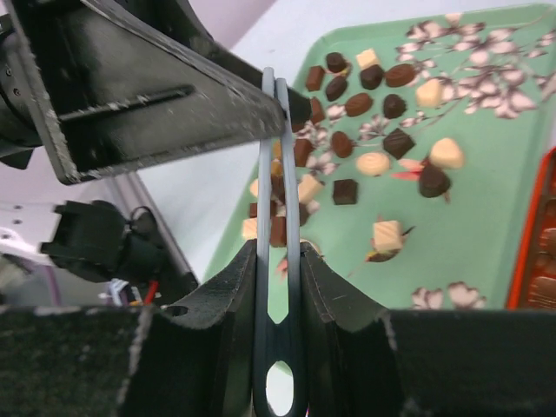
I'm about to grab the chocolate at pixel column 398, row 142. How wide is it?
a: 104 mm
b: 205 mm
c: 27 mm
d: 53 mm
c
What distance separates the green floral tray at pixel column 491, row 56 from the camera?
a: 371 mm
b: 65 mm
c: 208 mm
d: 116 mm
a
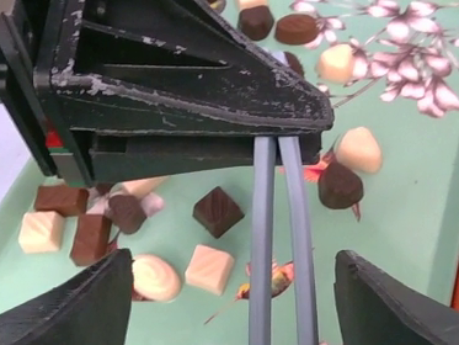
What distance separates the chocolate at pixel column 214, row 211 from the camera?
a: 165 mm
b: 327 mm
b
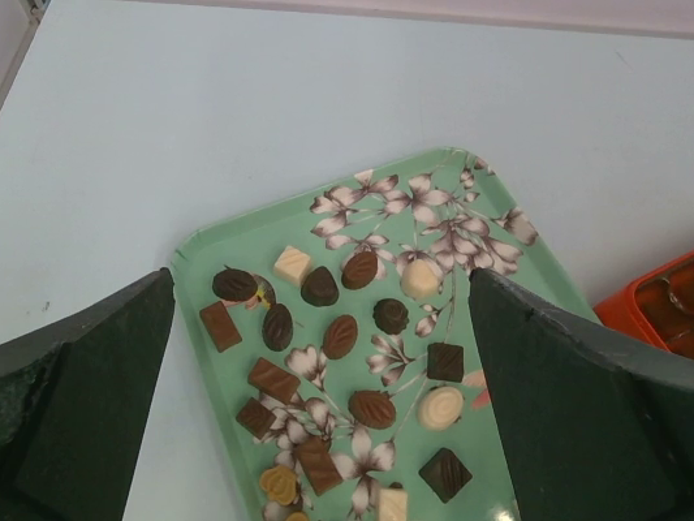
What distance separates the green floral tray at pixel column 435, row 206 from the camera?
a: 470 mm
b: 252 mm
a
